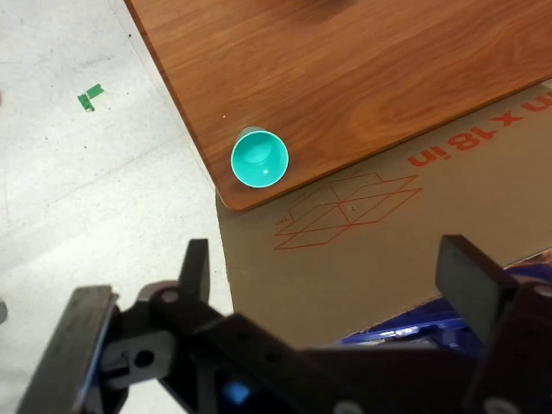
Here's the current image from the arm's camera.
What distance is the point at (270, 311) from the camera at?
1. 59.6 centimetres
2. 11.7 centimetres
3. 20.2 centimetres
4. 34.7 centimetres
4
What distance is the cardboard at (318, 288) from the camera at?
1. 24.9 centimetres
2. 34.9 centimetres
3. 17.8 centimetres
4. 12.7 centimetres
2
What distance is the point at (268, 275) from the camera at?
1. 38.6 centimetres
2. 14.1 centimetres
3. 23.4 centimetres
1
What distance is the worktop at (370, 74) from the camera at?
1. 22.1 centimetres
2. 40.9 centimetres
2
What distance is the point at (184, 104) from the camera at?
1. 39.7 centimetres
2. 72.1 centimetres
1
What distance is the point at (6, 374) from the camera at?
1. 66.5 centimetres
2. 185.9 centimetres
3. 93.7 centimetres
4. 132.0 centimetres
4
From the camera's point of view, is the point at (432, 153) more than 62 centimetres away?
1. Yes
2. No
2
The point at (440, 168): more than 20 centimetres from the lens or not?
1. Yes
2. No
1
